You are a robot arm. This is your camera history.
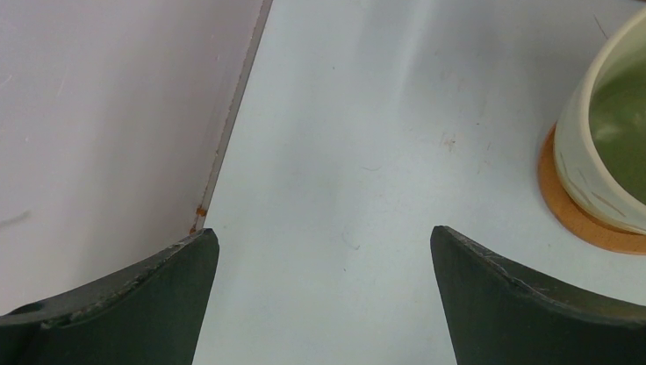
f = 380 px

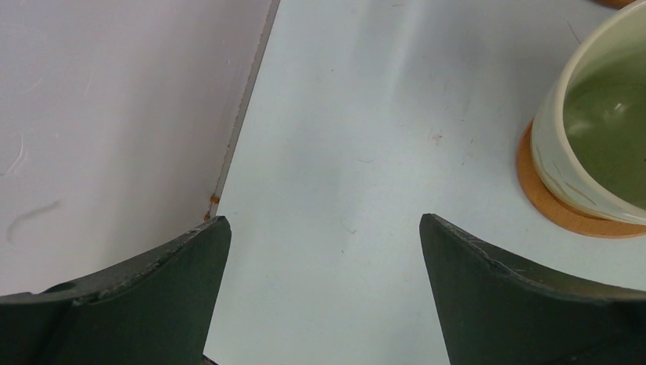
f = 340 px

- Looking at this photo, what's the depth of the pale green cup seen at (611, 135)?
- 18.8 centimetres
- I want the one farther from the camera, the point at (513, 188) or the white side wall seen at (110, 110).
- the white side wall seen at (110, 110)
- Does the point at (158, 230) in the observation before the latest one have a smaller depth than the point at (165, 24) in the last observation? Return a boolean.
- false
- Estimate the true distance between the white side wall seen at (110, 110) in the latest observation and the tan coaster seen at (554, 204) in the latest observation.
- 31.0 centimetres
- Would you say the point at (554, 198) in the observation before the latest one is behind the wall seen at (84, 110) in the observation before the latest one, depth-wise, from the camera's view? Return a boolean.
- false
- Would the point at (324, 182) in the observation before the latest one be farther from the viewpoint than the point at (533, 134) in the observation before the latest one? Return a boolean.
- true
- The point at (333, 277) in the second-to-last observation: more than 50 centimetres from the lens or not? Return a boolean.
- false
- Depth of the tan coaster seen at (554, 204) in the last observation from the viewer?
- 19.9 centimetres
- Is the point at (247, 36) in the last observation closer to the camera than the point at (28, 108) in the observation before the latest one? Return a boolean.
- false
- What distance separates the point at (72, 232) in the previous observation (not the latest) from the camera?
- 27.0 centimetres
